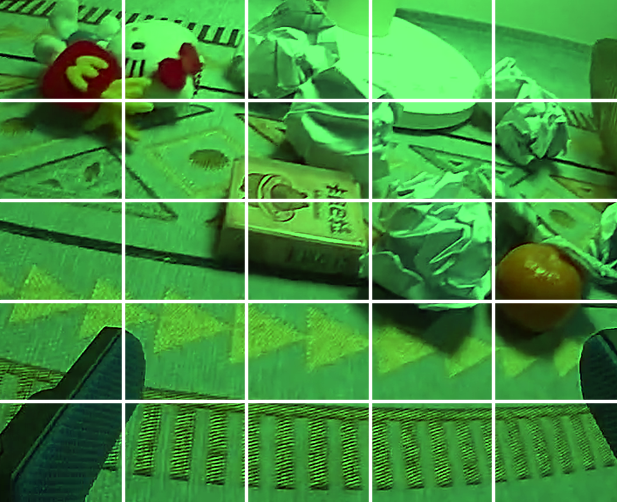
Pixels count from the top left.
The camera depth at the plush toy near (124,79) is 0.236 meters.
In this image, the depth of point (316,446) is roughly 0.166 meters.
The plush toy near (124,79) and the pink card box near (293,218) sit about 0.109 meters from each other.
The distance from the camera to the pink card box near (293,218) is 0.208 meters.
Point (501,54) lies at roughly 0.441 meters from the camera.
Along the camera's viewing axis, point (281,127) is 0.286 meters out.
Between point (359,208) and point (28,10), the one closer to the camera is point (359,208).
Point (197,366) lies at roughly 0.176 meters from the camera.
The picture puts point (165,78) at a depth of 0.240 meters.
